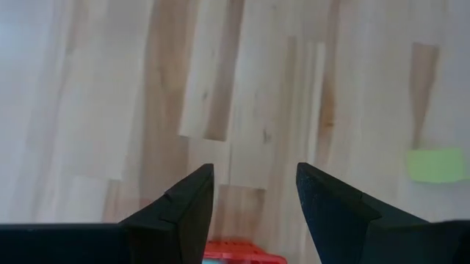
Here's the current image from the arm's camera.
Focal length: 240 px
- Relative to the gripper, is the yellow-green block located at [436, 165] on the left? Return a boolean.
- false
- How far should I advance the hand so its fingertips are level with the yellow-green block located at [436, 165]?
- 0.091 m
